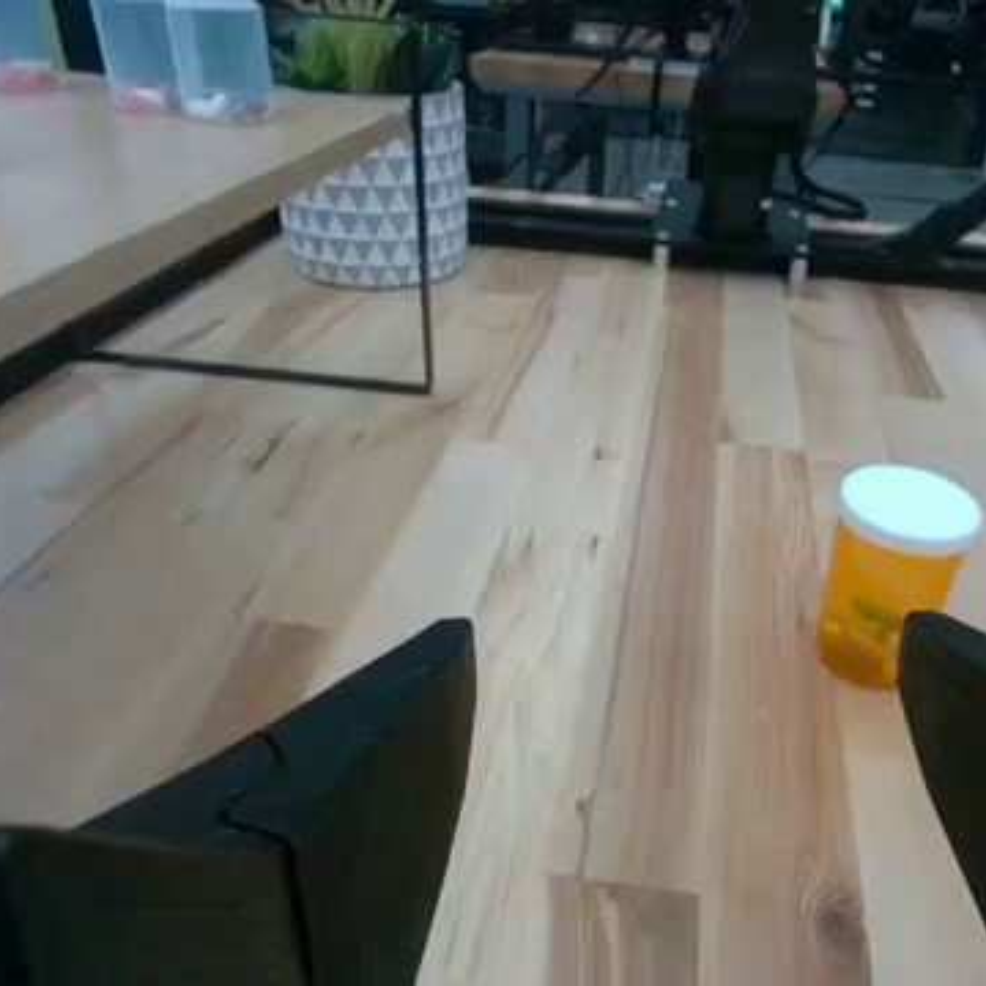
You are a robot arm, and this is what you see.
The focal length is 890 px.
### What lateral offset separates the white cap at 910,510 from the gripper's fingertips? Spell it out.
right by nine centimetres

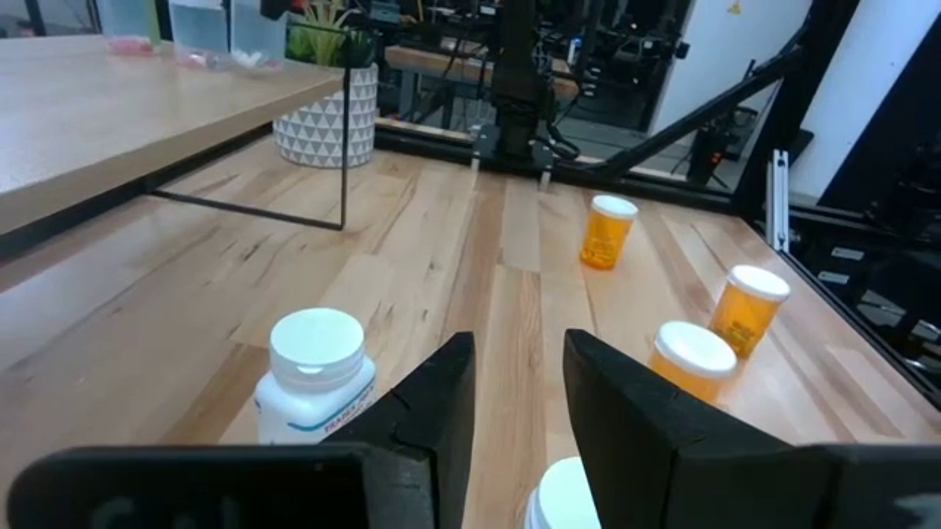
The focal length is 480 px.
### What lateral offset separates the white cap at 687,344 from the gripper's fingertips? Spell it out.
right by eleven centimetres

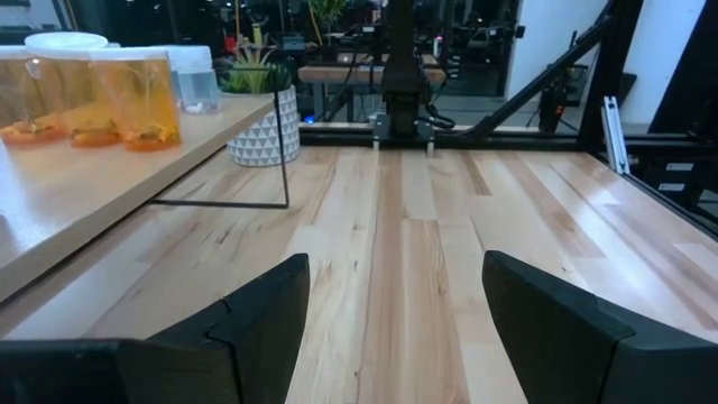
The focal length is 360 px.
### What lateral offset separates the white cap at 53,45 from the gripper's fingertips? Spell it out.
left by twenty-two centimetres

